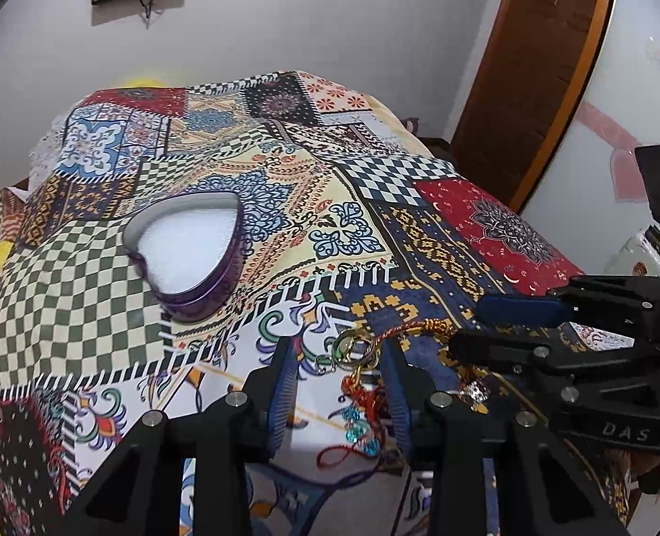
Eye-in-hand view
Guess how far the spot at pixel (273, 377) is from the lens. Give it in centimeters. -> 8.9 cm
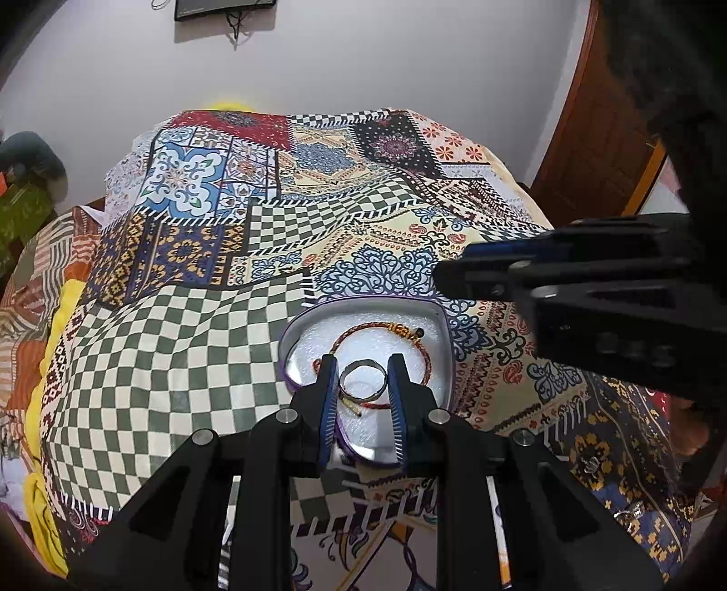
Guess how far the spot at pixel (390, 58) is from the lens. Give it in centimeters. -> 93.6 cm
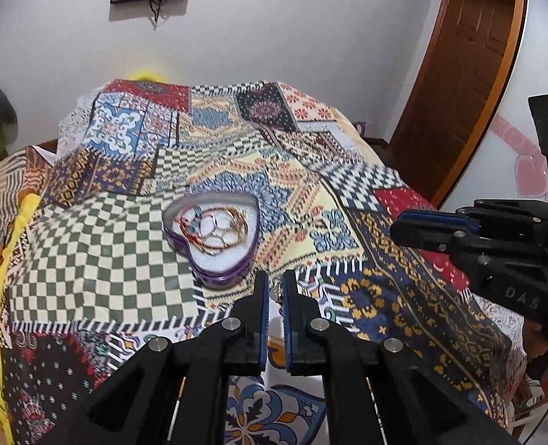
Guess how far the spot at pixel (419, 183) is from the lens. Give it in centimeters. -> 171.9 cm
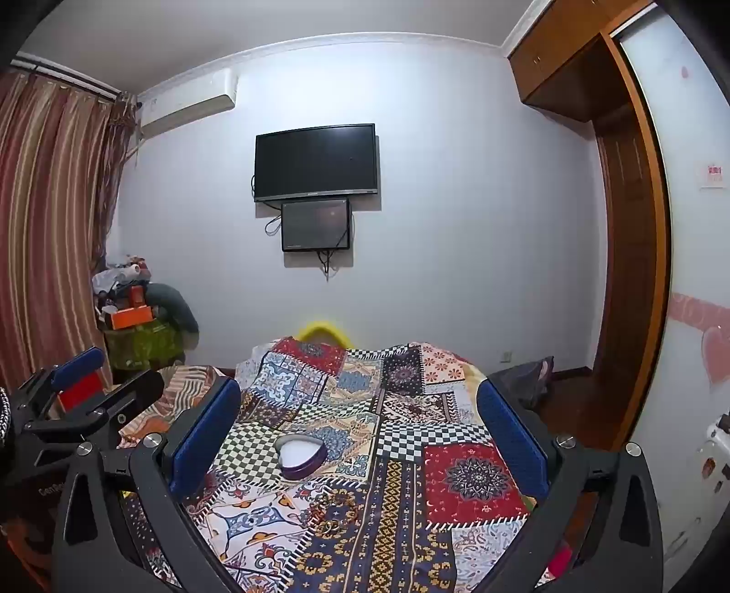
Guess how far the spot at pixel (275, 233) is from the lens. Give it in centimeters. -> 161.6 cm
